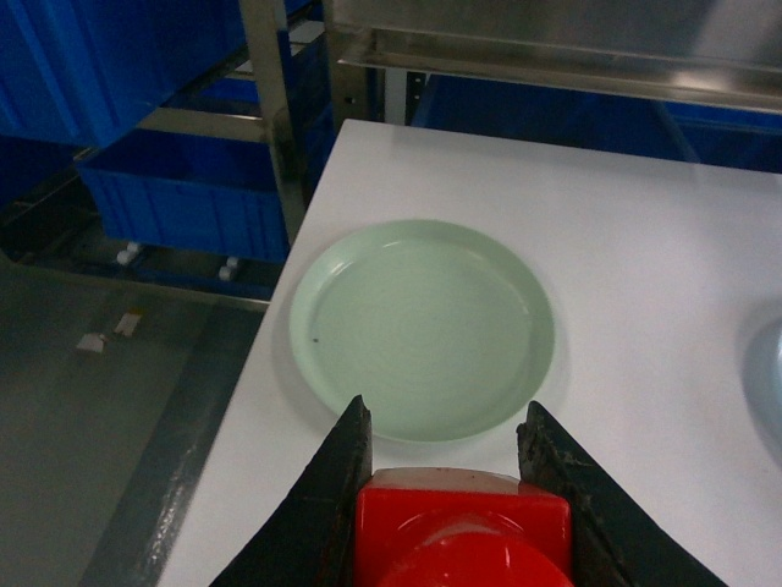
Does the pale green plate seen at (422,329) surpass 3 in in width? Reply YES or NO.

YES

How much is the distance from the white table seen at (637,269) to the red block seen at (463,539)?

14.8 in

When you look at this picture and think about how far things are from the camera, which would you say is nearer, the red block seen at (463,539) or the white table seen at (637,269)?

the red block

